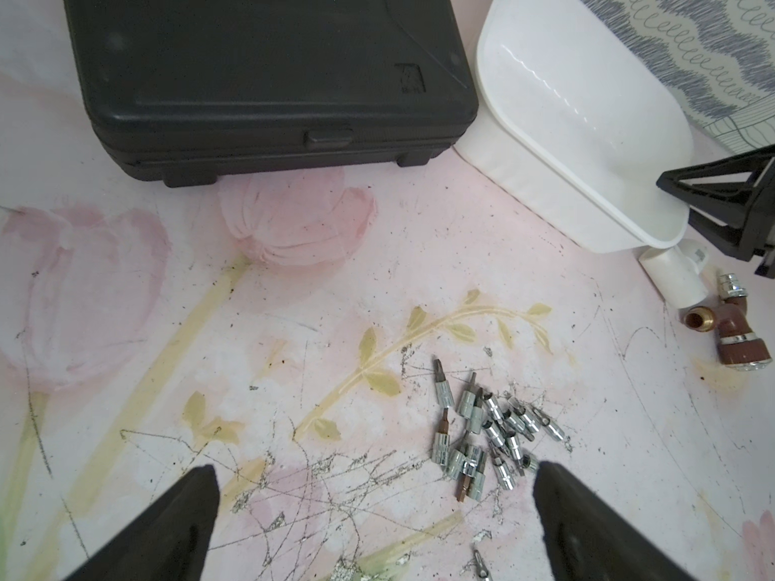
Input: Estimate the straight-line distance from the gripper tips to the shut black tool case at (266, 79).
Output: 188 mm
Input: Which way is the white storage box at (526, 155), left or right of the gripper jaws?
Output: right
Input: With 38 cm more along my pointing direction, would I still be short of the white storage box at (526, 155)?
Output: no
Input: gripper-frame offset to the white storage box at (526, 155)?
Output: right: 118 mm, up: 59 mm, forward: 220 mm
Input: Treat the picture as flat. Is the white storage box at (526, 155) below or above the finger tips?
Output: above
